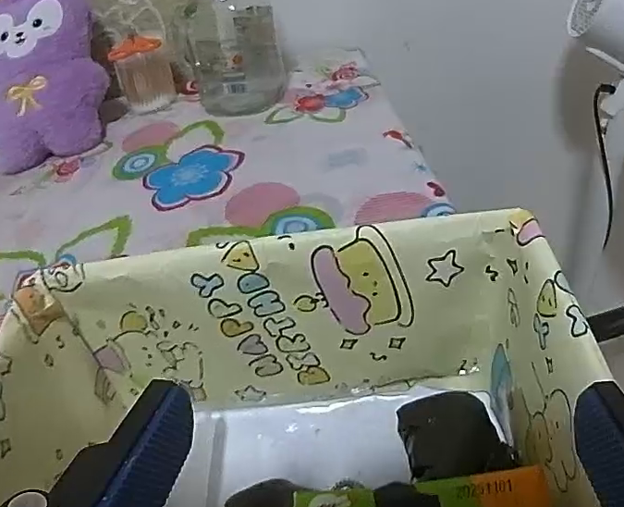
The spot at (175, 422) and the spot at (304, 130): which of them is farther from the lens?
Answer:
The spot at (304, 130)
whats closer to the camera the spot at (10, 151) or the spot at (373, 359)
Answer:
The spot at (373, 359)
Quick one: depth of the spot at (516, 442)?
Answer:
19.6 centimetres
The spot at (99, 319) closer than 40 centimetres to the lens?
Answer:
Yes
Is the spot at (0, 214) more distant from the camera than 88 centimetres?
Answer:
No
